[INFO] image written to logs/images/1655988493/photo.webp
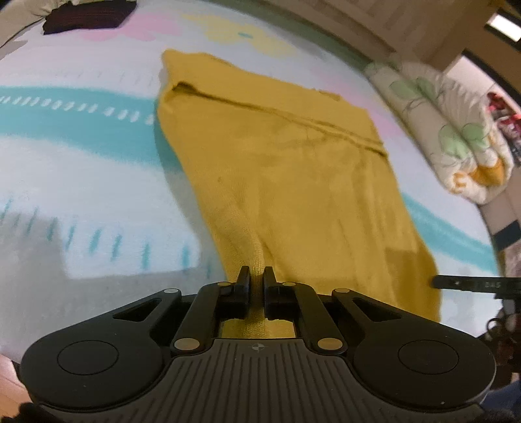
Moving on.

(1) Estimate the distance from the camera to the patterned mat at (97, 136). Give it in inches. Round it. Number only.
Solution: 7
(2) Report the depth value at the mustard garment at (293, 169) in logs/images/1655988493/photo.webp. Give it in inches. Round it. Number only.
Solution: 10
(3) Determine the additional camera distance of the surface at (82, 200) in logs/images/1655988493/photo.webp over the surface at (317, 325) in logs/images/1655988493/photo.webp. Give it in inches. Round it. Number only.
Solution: 3
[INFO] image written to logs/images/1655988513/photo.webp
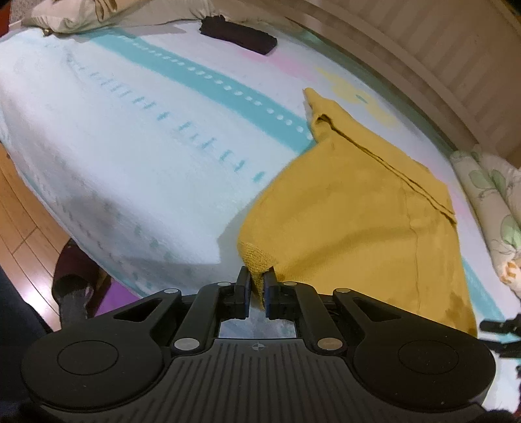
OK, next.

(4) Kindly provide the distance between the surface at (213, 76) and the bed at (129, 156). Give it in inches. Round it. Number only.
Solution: 9
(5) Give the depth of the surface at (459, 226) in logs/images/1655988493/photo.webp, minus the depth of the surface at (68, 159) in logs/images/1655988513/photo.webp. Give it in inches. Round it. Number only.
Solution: 12
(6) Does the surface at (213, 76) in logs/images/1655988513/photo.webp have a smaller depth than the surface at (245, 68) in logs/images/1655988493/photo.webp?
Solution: Yes.
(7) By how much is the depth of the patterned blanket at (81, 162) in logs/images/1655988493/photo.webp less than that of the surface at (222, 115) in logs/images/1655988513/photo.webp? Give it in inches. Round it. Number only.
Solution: 4
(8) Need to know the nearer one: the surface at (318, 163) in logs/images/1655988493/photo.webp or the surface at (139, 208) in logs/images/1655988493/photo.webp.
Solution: surface at (139, 208) in logs/images/1655988493/photo.webp
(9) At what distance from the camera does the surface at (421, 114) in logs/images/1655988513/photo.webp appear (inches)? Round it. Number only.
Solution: 39
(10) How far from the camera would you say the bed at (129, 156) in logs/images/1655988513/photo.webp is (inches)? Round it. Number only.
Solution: 7
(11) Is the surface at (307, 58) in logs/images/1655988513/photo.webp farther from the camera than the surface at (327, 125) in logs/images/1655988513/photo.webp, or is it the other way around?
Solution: surface at (307, 58) in logs/images/1655988513/photo.webp
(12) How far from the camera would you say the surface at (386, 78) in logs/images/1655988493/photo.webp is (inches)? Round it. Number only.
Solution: 27
